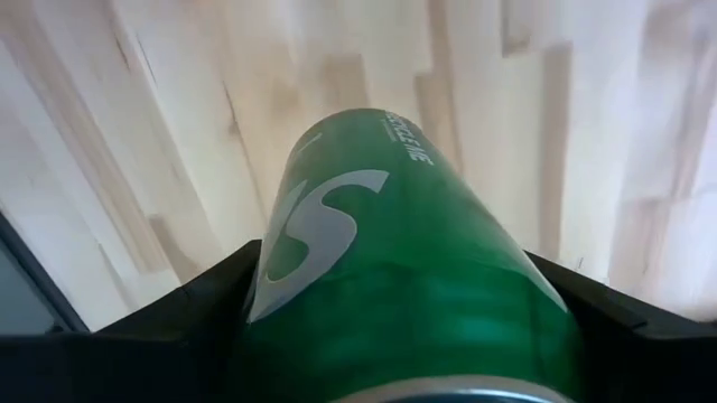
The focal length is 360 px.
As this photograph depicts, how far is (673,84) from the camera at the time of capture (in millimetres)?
237

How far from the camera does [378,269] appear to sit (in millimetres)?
65

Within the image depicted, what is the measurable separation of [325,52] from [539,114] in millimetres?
147

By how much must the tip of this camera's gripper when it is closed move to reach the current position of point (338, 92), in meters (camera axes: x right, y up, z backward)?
(-0.022, 0.085, -0.123)

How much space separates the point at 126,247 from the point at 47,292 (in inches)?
3.32

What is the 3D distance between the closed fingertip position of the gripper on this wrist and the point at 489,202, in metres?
0.185

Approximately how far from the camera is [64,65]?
8.61 inches

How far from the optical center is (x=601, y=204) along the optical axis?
10.81 inches

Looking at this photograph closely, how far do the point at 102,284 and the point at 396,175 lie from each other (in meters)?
0.305

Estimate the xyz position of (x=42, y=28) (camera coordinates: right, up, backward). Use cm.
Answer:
(-18.3, 9.8, -21.0)

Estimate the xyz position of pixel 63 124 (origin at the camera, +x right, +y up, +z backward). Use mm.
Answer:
(-191, 47, -234)

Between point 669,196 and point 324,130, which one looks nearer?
point 324,130

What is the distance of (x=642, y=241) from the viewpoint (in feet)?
0.955

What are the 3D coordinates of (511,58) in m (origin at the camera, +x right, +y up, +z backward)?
(0.097, 0.086, -0.227)

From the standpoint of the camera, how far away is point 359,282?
0.207 ft

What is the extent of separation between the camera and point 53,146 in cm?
24.0

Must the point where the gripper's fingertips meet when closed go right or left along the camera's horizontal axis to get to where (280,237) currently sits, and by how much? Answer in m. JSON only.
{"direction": "left", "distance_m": 0.028}

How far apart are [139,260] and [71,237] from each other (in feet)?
0.165

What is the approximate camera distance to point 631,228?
286 mm

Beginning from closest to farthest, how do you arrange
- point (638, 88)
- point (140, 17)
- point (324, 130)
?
point (324, 130), point (140, 17), point (638, 88)

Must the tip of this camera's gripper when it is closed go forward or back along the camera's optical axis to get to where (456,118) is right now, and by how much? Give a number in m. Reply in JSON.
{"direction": "forward", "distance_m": 0.133}

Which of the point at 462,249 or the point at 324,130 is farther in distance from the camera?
the point at 324,130

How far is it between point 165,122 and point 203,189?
2.02 inches

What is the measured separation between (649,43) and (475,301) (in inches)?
10.14

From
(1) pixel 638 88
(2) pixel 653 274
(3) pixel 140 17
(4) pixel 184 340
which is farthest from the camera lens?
(2) pixel 653 274

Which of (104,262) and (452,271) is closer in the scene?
(452,271)

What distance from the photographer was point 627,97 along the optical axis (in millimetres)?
240
